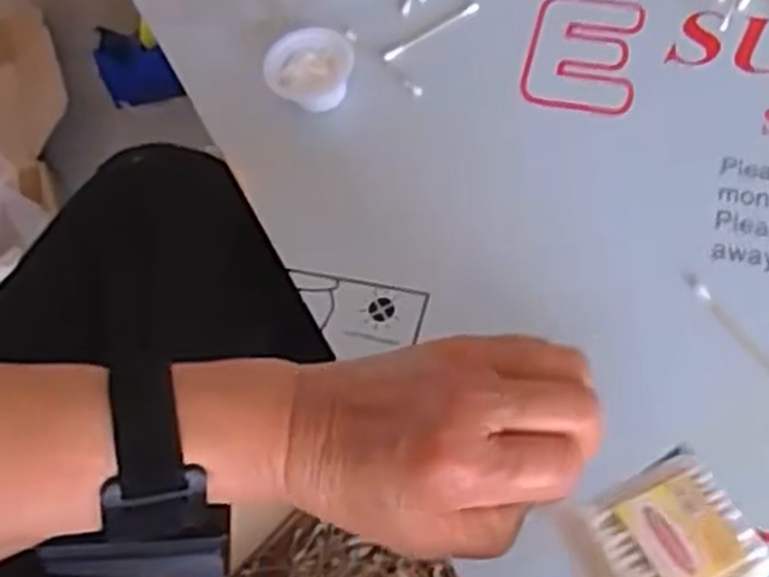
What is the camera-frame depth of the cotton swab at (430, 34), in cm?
59.7
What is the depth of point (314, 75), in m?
0.558
